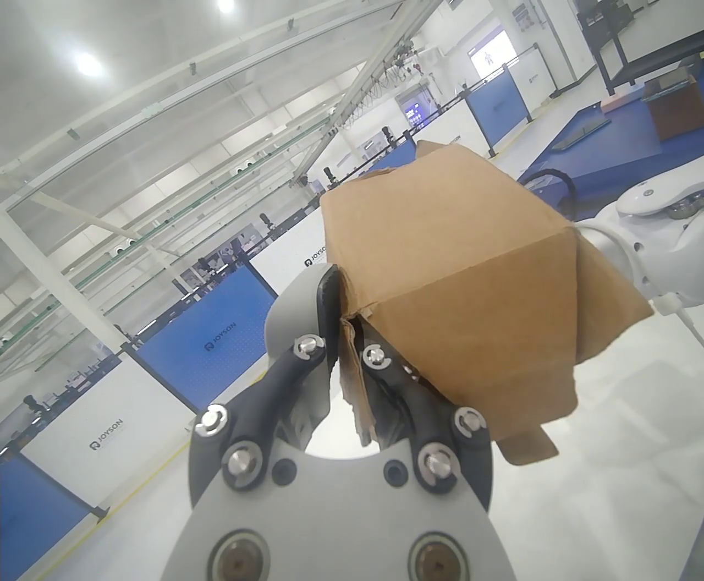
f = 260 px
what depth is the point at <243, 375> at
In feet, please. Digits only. 11.2
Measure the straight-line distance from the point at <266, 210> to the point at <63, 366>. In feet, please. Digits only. 14.5
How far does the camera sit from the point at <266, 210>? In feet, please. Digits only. 18.2
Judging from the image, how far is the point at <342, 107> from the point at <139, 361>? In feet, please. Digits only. 19.9
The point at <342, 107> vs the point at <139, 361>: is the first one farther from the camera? yes
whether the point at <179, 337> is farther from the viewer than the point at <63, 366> no
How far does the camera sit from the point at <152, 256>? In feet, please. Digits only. 15.8
